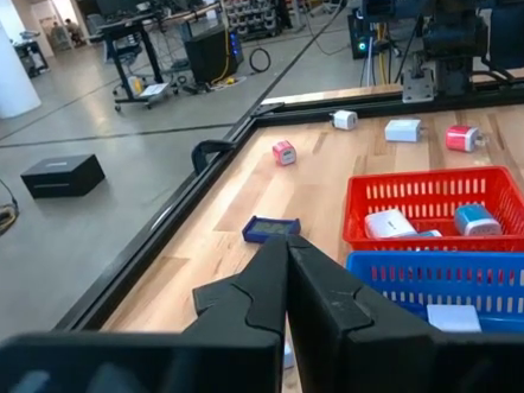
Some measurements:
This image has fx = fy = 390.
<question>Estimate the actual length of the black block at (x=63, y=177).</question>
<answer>about 60.5 cm</answer>
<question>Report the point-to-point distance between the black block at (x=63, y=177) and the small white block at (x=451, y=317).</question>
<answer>about 286.2 cm</answer>
